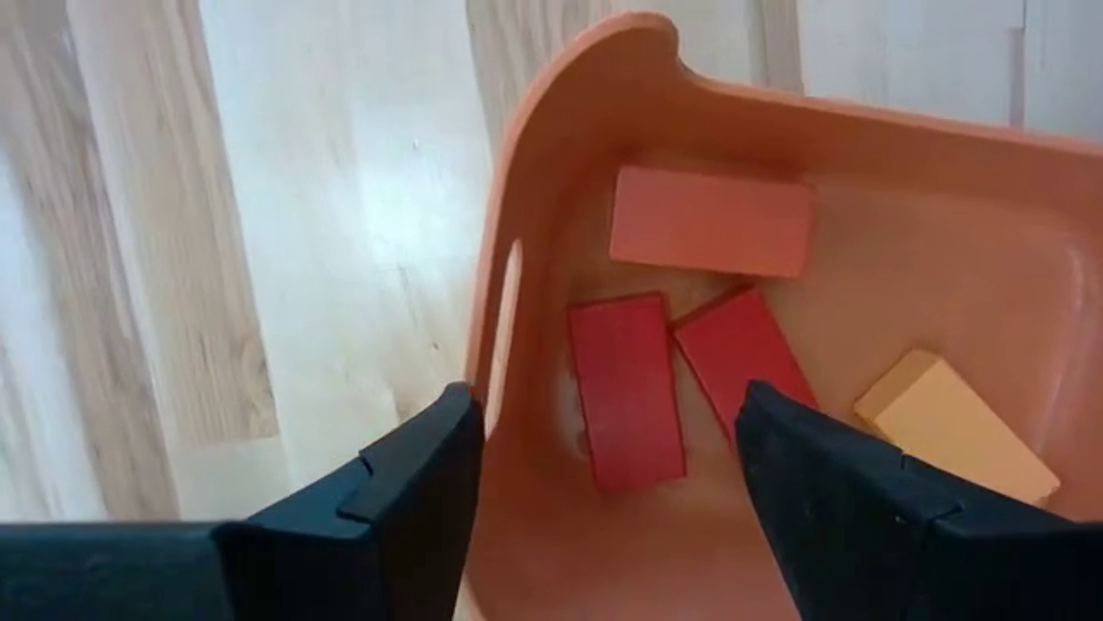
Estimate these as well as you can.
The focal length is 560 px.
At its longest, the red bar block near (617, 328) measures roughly sixty-five millimetres.
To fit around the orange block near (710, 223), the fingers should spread twenty-nine millimetres.
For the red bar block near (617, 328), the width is thirty-one millimetres.
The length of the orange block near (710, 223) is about sixty-three millimetres.
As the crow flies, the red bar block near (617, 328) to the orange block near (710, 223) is forty-five millimetres.
